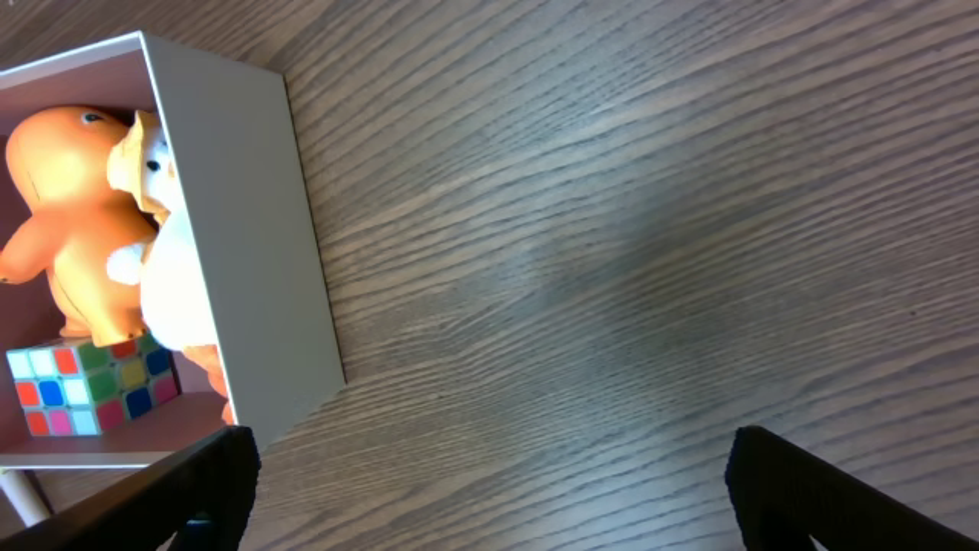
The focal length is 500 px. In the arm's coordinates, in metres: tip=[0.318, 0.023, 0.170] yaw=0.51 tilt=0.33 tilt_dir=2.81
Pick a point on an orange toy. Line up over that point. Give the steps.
Orange toy: pixel (86, 221)
Going straight down, the gripper lands at: (561, 279)
Gap right in the picture: about -0.256 m
Gap up in the picture: about 0.030 m
Picture right, in the arm's axes = (cos(yaw), sin(yaw)) = (cos(0.51), sin(0.51)) = (0.873, 0.488)
Picture up, in the arm's axes = (-sin(yaw), cos(yaw)) = (-0.488, 0.873)
Move = gap right * picture right + gap up * picture up = -0.256 * (0.873, 0.488) + 0.030 * (-0.488, 0.873) = (-0.238, -0.099) m
New position = tip + move = (0.318, 0.023) + (-0.238, -0.099) = (0.080, -0.076) m
Distance to move = sqrt((-0.238)^2 + (-0.099)^2) = 0.258 m
Lined up to begin with (within 0.02 m)? 0.258 >= 0.02, so no
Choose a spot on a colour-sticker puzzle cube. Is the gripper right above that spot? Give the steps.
Colour-sticker puzzle cube: pixel (89, 387)
Going straight down, the gripper lands at: (561, 279)
Gap right in the picture: about -0.265 m
Gap up in the picture: about -0.066 m
Picture right, in the arm's axes = (cos(yaw), sin(yaw)) = (cos(0.51), sin(0.51)) = (0.873, 0.488)
Picture up, in the arm's axes = (-sin(yaw), cos(yaw)) = (-0.488, 0.873)
Move = gap right * picture right + gap up * picture up = -0.265 * (0.873, 0.488) + (-0.066) * (-0.488, 0.873) = (-0.199, -0.187) m
New position = tip + move = (0.318, 0.023) + (-0.199, -0.187) = (0.119, -0.164) m
Distance to move = sqrt((-0.199)^2 + (-0.187)^2) = 0.273 m
Lined up (within 0.02 m)? 0.273 >= 0.02, so no
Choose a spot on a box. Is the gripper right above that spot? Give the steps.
Box: pixel (219, 101)
Going straight down, the gripper lands at: (561, 279)
Gap right in the picture: about -0.157 m
Gap up in the picture: about 0.089 m
Picture right, in the arm's axes = (cos(yaw), sin(yaw)) = (cos(0.51), sin(0.51)) = (0.873, 0.488)
Picture up, in the arm's axes = (-sin(yaw), cos(yaw)) = (-0.488, 0.873)
Move = gap right * picture right + gap up * picture up = -0.157 * (0.873, 0.488) + 0.089 * (-0.488, 0.873) = (-0.180, 0.001) m
New position = tip + move = (0.318, 0.023) + (-0.180, 0.001) = (0.138, 0.024) m
Distance to move = sqrt((-0.180)^2 + 0.001^2) = 0.180 m
Lined up (within 0.02 m)? 0.180 >= 0.02, so no
